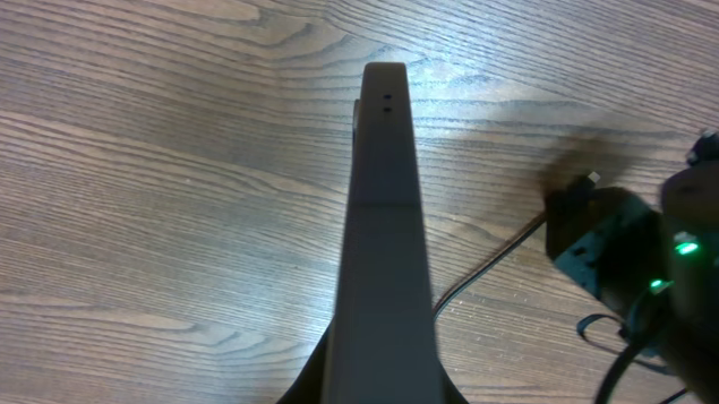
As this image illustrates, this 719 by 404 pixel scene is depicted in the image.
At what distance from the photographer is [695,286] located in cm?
14.3

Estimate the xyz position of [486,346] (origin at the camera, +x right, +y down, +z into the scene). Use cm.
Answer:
(13.0, 14.8, 37.5)

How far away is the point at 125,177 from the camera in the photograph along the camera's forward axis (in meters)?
0.30

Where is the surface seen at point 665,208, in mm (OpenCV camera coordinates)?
(126, 3, 150)

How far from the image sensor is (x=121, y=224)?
31.7cm

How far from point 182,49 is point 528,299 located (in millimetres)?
378

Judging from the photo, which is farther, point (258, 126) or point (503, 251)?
point (503, 251)

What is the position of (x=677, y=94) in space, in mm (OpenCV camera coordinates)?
(271, -92, 310)

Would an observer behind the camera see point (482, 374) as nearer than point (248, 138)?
No

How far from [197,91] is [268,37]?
0.07 meters

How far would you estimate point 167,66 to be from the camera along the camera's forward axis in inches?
11.14

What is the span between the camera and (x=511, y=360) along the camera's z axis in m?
0.38

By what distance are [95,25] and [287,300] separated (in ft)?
0.88

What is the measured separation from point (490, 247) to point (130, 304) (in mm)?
340

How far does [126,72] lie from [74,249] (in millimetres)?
163

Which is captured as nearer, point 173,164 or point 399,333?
point 399,333

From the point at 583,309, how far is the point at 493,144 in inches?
7.91

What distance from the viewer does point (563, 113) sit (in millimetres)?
310

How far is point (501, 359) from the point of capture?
0.38 metres

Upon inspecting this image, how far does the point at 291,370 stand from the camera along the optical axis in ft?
1.22

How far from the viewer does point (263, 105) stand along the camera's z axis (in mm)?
295

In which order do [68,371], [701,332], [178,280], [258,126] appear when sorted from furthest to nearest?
[68,371] → [178,280] → [258,126] → [701,332]

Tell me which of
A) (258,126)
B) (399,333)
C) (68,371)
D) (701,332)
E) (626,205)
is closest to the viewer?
(399,333)
